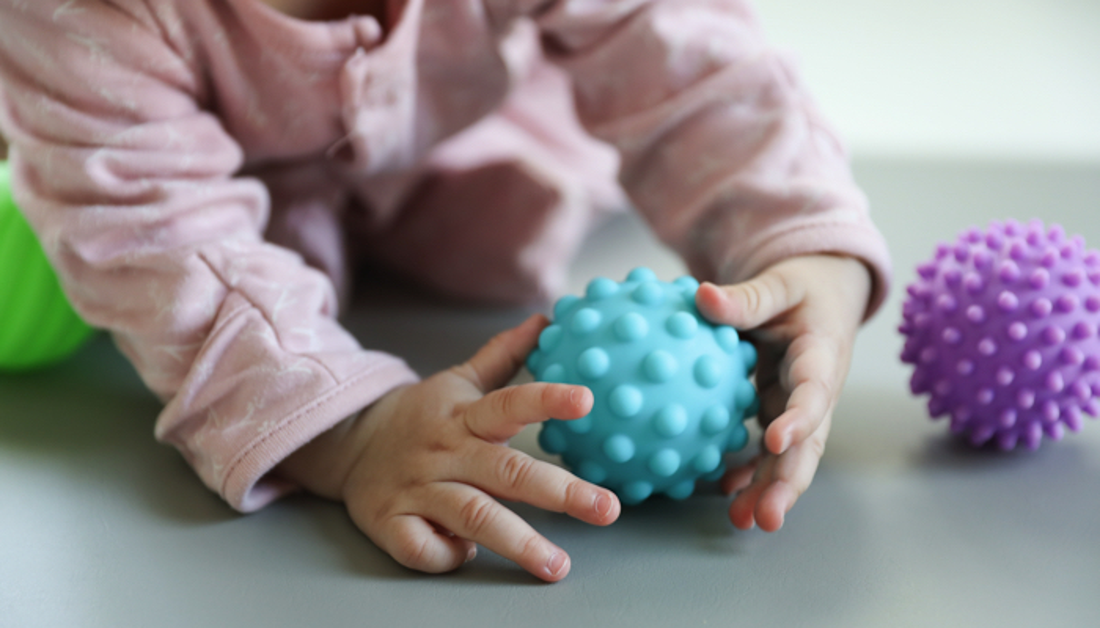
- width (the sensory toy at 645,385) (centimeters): 7.1
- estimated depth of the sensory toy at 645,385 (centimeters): 44.6
